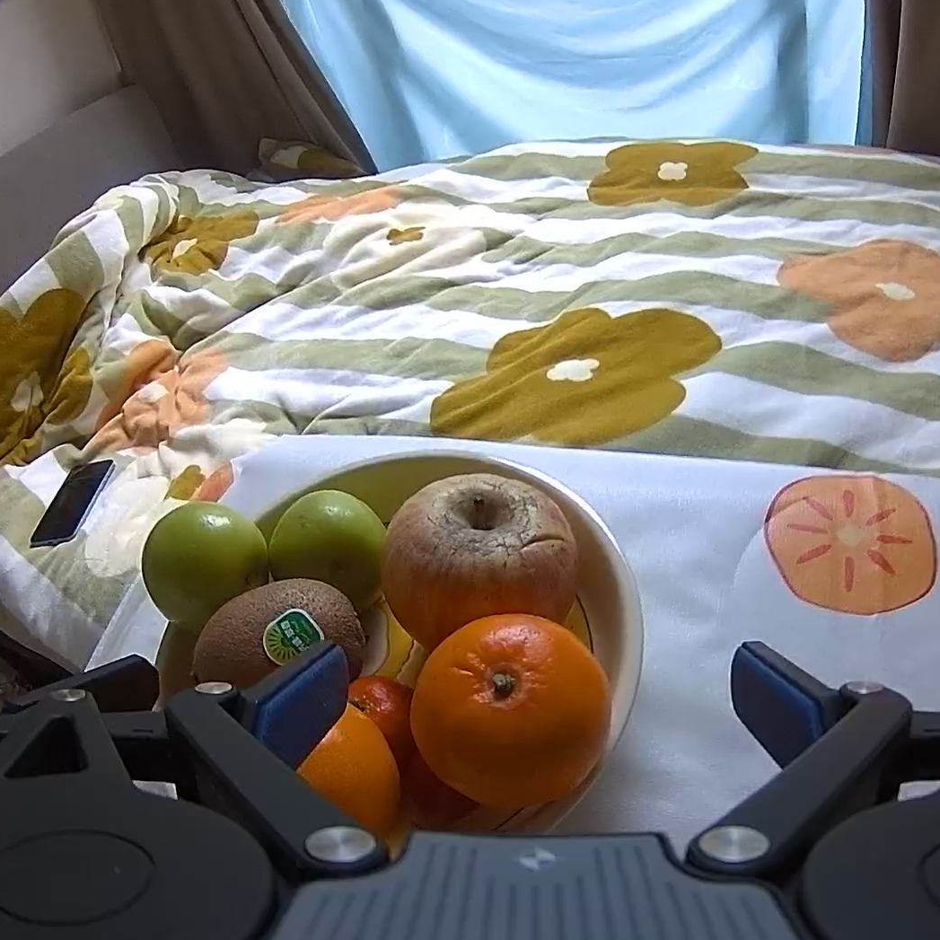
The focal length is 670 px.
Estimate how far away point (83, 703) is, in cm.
7.8
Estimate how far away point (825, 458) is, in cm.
54.1
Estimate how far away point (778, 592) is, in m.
0.263
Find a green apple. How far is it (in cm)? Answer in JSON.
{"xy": [203, 553], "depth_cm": 23.6}
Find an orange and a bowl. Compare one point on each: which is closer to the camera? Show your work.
Orange: at (513, 699), depth ≈ 17.4 cm
Bowl: at (607, 619), depth ≈ 24.0 cm
Compare the depths: 17.4 < 24.0
Closer to the camera: orange
